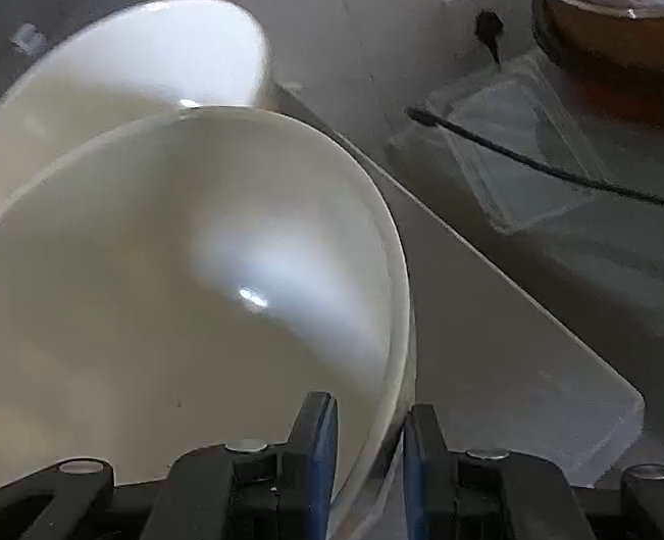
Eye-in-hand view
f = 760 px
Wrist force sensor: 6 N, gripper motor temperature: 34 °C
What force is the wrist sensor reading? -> 6 N
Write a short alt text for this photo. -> Robot gripper at the rim of a cream bowl
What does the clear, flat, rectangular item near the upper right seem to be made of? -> Clear plastic
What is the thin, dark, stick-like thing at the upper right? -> It looks like a dark cable or thin rod with a slightly thicker end.
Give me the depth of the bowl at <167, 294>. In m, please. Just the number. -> 0.219
